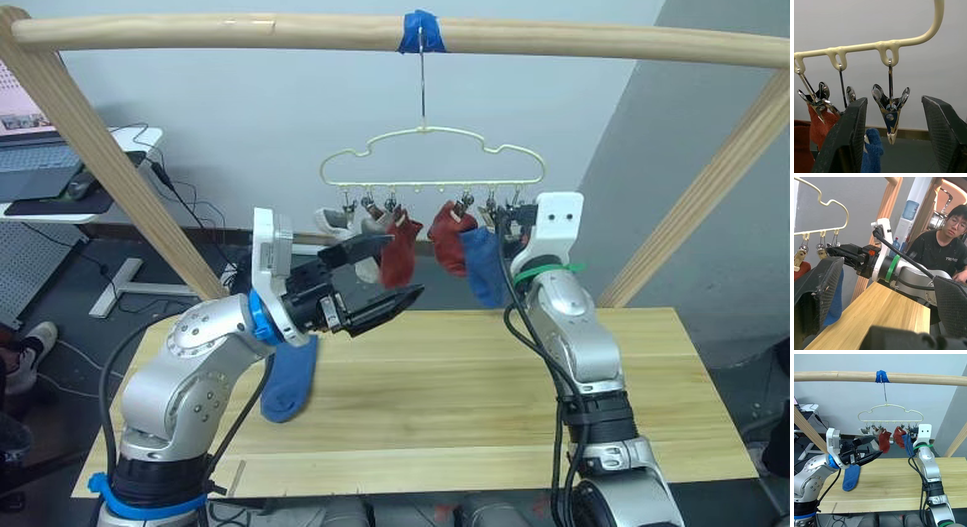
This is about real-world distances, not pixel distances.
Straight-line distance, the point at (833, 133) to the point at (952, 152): 5.6 cm.
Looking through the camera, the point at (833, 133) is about 6.7 cm away.
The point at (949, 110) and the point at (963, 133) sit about 1.3 cm from each other.
